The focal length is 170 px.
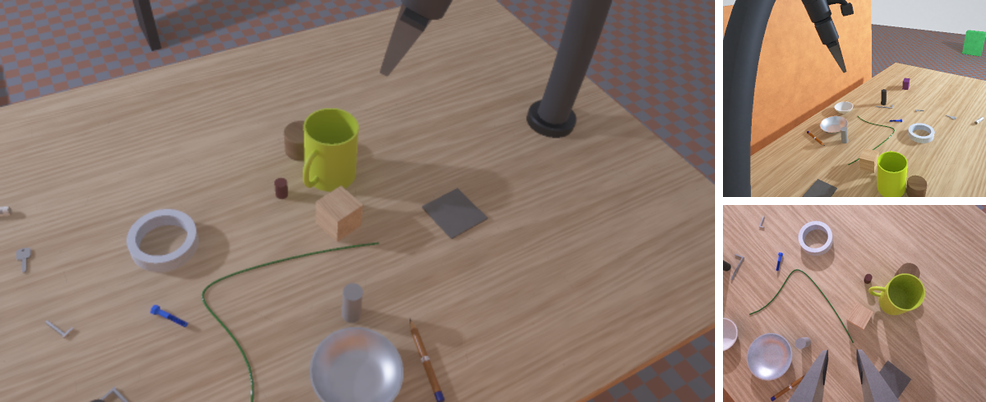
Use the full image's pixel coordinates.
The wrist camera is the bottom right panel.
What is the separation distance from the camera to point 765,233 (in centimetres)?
52.9

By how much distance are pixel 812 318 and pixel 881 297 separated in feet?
0.66

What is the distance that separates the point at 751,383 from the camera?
456 millimetres

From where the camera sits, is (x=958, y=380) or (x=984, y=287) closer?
(x=958, y=380)

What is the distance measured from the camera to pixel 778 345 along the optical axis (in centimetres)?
47.1

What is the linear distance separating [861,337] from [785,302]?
24.0 cm

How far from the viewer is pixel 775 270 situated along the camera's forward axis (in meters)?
0.51

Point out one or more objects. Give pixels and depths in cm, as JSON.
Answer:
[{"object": "cap", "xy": [867, 278], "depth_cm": 48.7}, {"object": "pen", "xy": [787, 389], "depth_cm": 44.8}, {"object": "cylinder", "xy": [802, 342], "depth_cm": 42.1}, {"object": "mug", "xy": [900, 294], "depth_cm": 51.1}, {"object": "tile", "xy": [894, 378], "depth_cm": 47.1}, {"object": "bowl", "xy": [769, 356], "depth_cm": 46.6}]

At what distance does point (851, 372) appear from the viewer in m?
0.47

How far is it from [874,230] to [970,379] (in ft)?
1.64

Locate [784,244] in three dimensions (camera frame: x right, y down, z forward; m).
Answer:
(-0.218, -0.182, 0.525)

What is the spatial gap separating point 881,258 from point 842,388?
38.3cm

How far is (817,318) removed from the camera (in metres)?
0.49

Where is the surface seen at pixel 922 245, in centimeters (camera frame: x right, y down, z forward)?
(20.5, -17.5, 54.3)

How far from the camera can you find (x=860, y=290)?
0.51 metres

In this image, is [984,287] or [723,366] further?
[984,287]

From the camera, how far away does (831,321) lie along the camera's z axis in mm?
493
